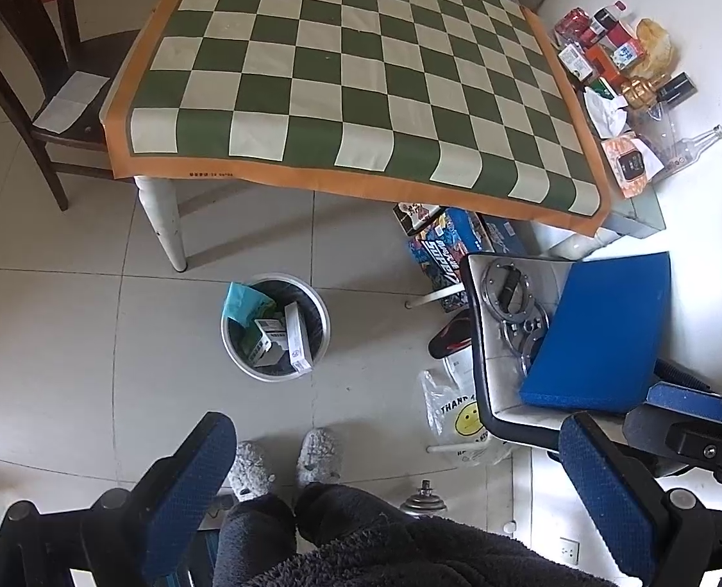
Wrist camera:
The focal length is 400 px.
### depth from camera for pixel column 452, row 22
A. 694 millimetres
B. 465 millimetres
A.

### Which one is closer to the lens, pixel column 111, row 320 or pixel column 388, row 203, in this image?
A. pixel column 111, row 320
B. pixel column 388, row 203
A.

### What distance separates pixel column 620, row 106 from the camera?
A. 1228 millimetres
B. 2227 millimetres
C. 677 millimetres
C.

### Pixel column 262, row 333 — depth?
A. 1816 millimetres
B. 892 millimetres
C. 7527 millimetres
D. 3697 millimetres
B.

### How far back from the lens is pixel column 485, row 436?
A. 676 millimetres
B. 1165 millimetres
B.

